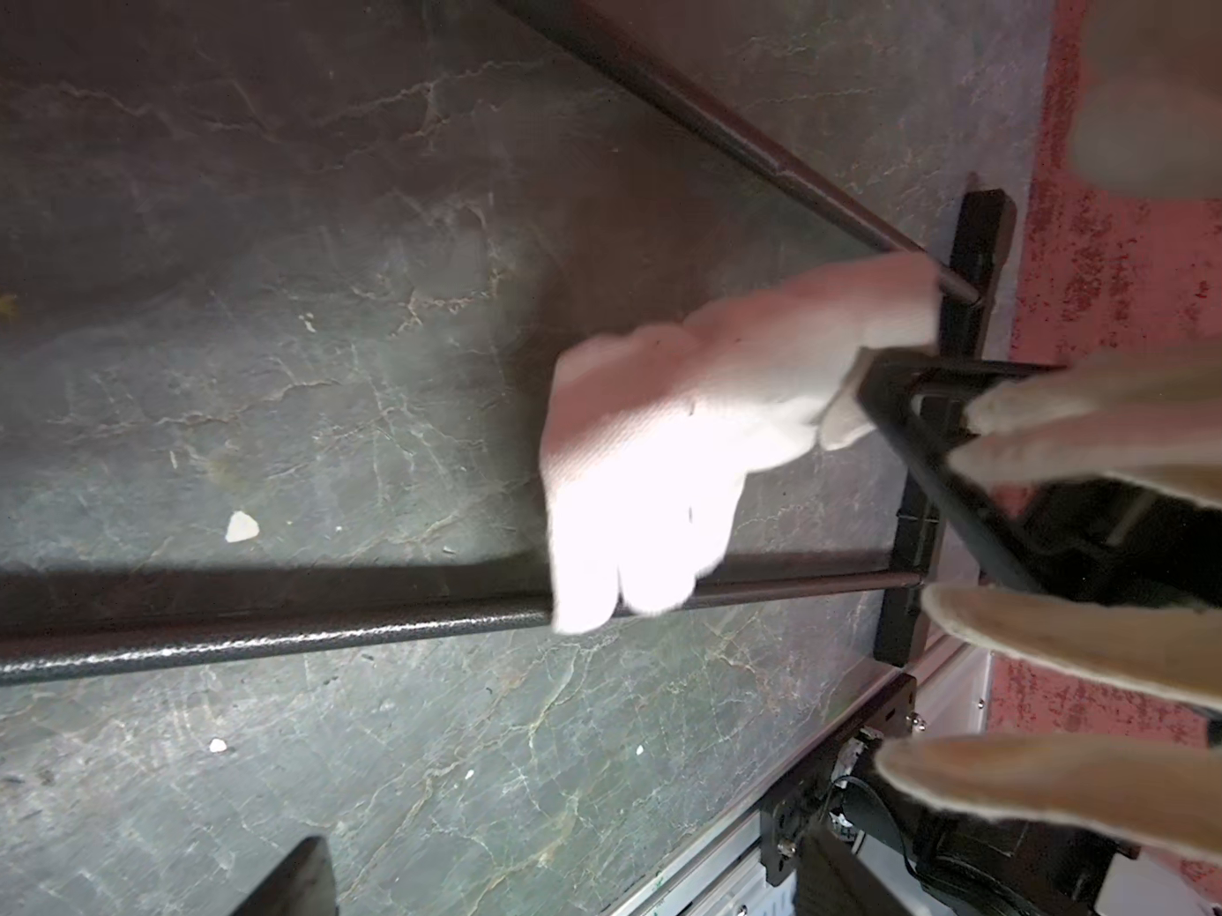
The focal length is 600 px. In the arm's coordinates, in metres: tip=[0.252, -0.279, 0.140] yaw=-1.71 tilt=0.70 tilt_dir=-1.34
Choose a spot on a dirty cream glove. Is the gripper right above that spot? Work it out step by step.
Dirty cream glove: at (687, 405)
Going straight down, the gripper lands at: (344, 637)
Error right in the image ≈ 0.099 m
Error up in the image ≈ 0.062 m
Image right, in the arm's axes = (cos(yaw), sin(yaw)) = (cos(-1.71), sin(-1.71)) = (-0.139, -0.990)
Image up, in the arm's axes = (-sin(yaw), cos(yaw)) = (0.990, -0.139)
Move = error right × image right + error up × image up = 0.099 × (-0.139, -0.990) + 0.062 × (0.990, -0.139) = (0.048, -0.107) m
Goal = tip + move = (0.252, -0.279) + (0.048, -0.107) = (0.300, -0.386) m
Distance to move = √(0.048² + (-0.107)²) = 0.117 m
Lined up (within 0.02 m)? 0.117 ≥ 0.02, so no
